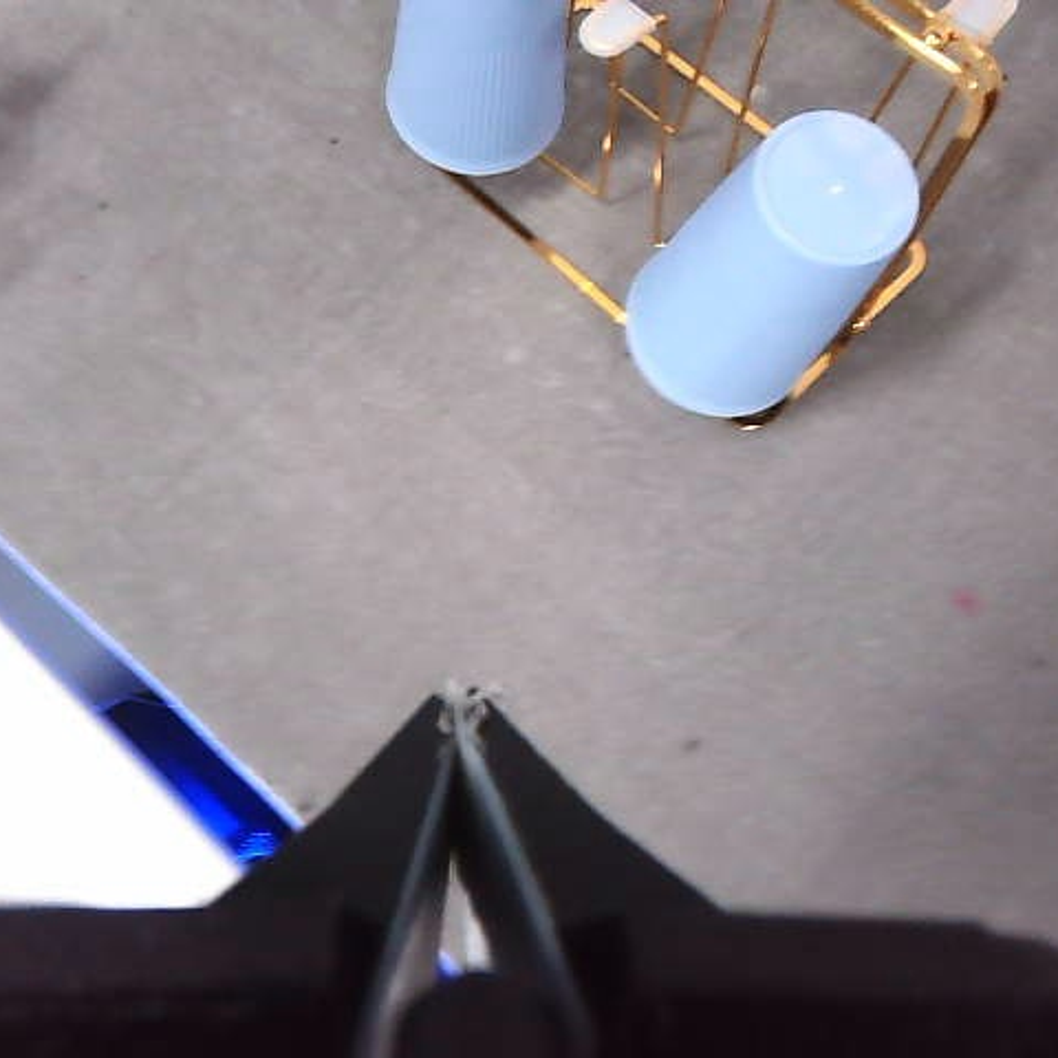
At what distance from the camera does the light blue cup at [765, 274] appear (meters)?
0.333 m
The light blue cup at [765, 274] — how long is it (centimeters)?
12.7 cm
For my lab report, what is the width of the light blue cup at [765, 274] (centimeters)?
6.5 cm
